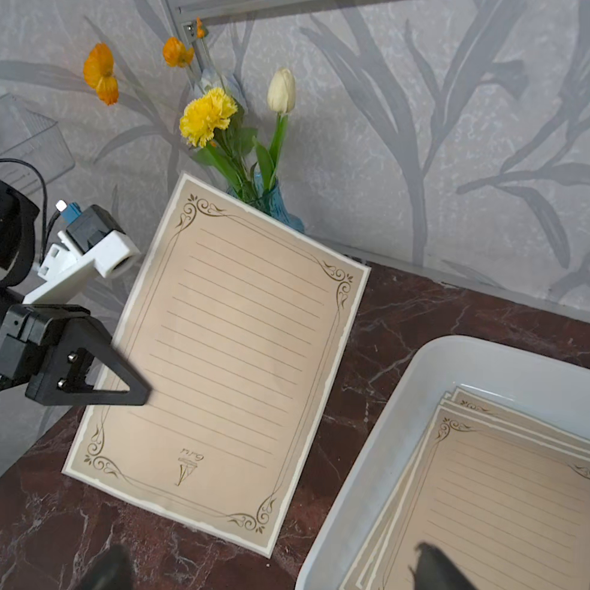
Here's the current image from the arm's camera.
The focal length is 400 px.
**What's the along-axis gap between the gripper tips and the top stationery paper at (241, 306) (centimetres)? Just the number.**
24.8

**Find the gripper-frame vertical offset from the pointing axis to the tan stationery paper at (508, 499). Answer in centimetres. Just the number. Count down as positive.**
24.6

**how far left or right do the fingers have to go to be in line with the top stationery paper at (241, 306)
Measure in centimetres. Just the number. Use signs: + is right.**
-2.7

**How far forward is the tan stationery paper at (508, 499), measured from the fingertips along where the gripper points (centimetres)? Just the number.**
24.3

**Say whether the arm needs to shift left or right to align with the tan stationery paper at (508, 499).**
right

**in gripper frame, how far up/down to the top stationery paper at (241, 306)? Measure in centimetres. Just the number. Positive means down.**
4.6

